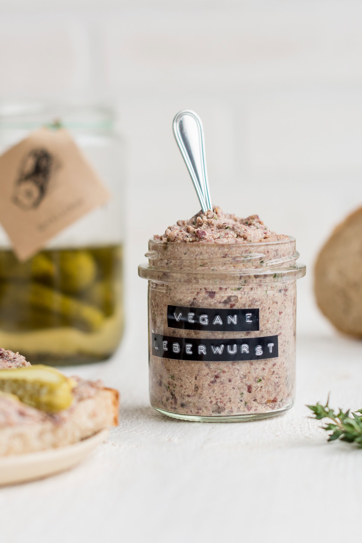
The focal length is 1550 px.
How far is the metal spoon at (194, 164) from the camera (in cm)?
64.3
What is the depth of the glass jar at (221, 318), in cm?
62.4
